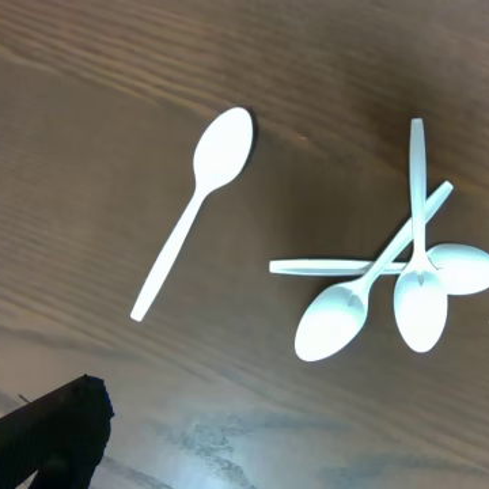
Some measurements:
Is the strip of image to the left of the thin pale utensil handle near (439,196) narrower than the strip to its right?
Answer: no
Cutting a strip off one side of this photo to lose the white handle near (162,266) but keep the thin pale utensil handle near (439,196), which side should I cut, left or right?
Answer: left
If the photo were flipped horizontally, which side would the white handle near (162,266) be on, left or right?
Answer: right
